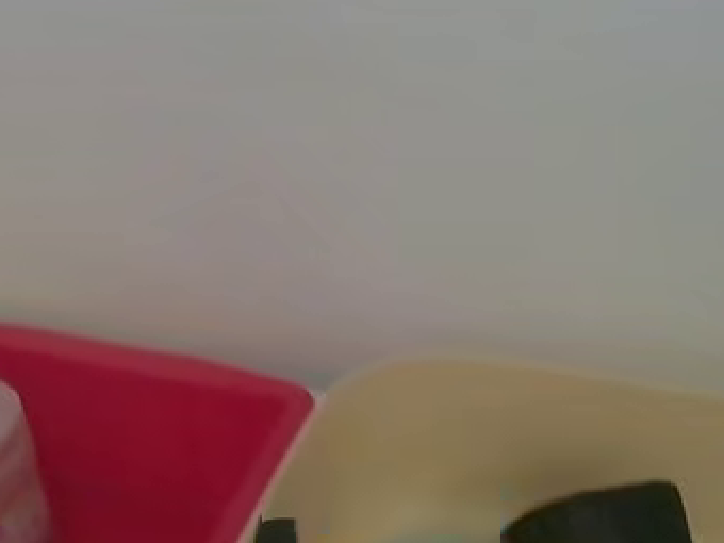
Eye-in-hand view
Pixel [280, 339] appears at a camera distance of 43.7 centimetres.
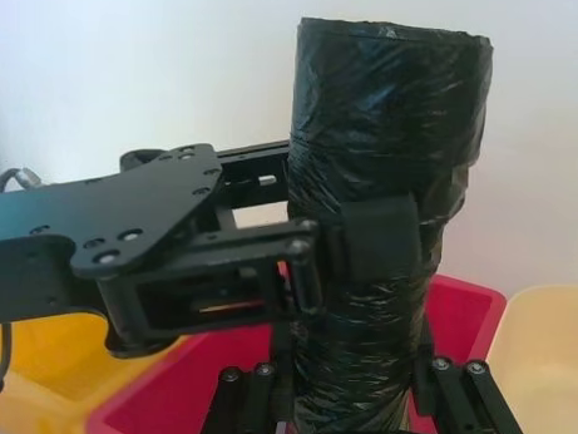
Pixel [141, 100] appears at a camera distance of 63.3 centimetres.
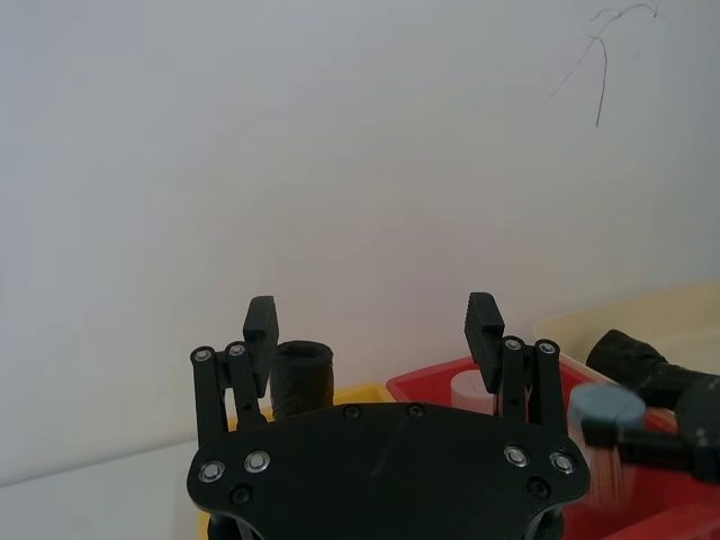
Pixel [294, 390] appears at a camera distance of 30.1 centimetres.
